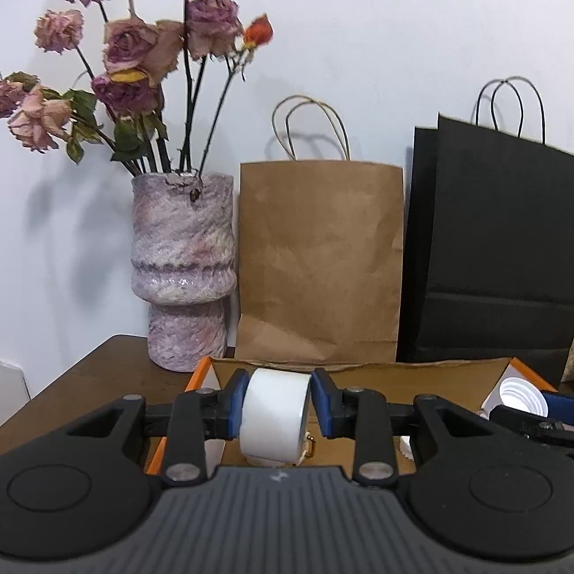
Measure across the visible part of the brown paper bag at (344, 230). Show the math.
True span ≈ 19.8 cm
Opposite edges: (239, 228), (402, 232)
Apparent span = √((402 - 239)² + (232 - 228)²) = 163 px
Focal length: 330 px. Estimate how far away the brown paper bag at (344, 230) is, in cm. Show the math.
Distance = focal length × true span / apparent span = 330 × 19.8 / 163 = 40.1 cm
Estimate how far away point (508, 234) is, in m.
0.303
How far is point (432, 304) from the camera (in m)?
0.331
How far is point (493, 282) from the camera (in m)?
0.317
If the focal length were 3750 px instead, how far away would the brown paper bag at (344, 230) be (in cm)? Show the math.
Distance = focal length × true span / apparent span = 3750 × 19.8 / 163 = 455.5 cm
